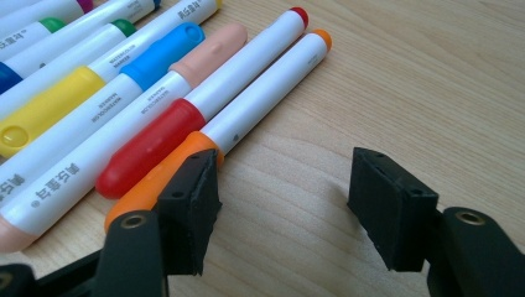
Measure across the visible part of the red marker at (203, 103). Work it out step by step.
Actual size: about 1.3 cm
Endpoints: (193, 91), (213, 115)
Size in pixels = sqrt((213 - 193)^2 + (115 - 91)^2) = 31 px
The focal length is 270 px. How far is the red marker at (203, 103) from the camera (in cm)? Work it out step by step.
Distance from the camera = focal length * actual size / size in pixels = 270 * 1.3 / 31 = 11.3 cm
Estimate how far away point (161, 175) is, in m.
0.092
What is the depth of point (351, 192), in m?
0.095
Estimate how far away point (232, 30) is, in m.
0.138
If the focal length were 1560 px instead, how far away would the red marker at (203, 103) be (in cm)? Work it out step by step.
Distance from the camera = focal length * actual size / size in pixels = 1560 * 1.3 / 31 = 65.4 cm
